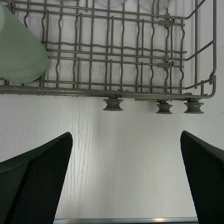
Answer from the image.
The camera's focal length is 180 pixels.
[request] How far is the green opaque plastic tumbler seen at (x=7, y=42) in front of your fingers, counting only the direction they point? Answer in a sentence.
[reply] Along where the gripper points, the separation between its tips and the green opaque plastic tumbler seen at (x=7, y=42) is 11.2 cm.
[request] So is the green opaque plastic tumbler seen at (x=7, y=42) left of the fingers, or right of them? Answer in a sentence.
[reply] Horizontally, the green opaque plastic tumbler seen at (x=7, y=42) is offset from the gripper to the left.
